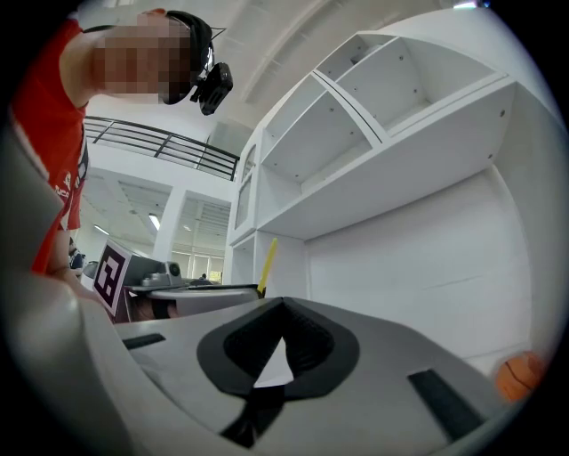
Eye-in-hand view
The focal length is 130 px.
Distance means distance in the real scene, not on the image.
**Distance, the spot at pixel x=248, y=191 to the spot at pixel x=203, y=208? No need to be exact.**
219 centimetres

**Distance, the spot at pixel x=261, y=107 to the spot at pixel x=191, y=209? No need to be exact.**
312 centimetres

**Distance, the spot at pixel x=334, y=289 to the spot at pixel x=323, y=160? No need to be exact.**
51 centimetres

**Compare the depth of the spot at pixel x=203, y=208 and the spot at pixel x=323, y=160; which is closer to the camera?**
the spot at pixel x=323, y=160

**does the spot at pixel x=334, y=289 exceed 29 centimetres in distance from the camera**
yes

**The spot at pixel x=261, y=107 nearer to the lens than the spot at pixel x=191, y=209?**
no

**How far away does the spot at pixel x=248, y=191 sit from the point where this was shot? No need to be exact.**
61 centimetres

**Estimate depth: the spot at pixel x=212, y=227. No need to be exact.**
302 centimetres

